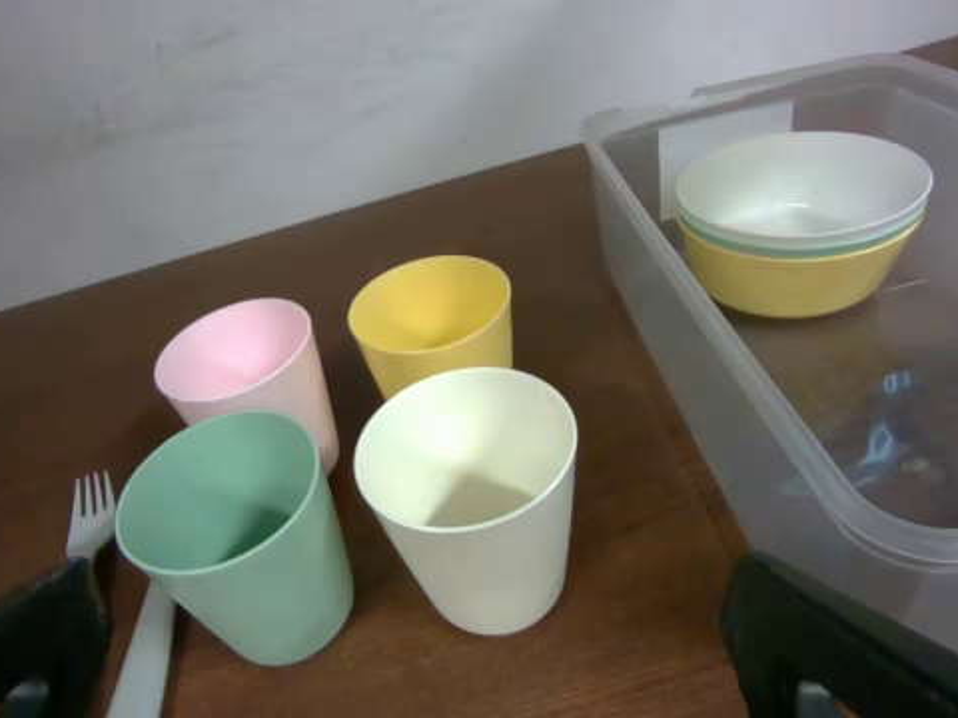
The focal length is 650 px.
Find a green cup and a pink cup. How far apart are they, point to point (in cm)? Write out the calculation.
Green cup: pixel (230, 537), depth ~ 29.0 cm
Pink cup: pixel (240, 365), depth ~ 34.1 cm
Offset across the image ~ 7.7 cm
Depth offset = 34.1 - 29.0 = 5.1 cm
Straight-line distance = sqrt(offset across the image**2 + depth offset**2) = sqrt(7.7**2 + 5.1**2) = 9.2 cm
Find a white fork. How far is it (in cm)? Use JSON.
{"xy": [92, 489], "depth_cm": 37.4}
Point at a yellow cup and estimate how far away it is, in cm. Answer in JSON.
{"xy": [430, 312], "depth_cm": 33.6}
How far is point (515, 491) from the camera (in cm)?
27.3
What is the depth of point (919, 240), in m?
0.367
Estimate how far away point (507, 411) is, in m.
0.254
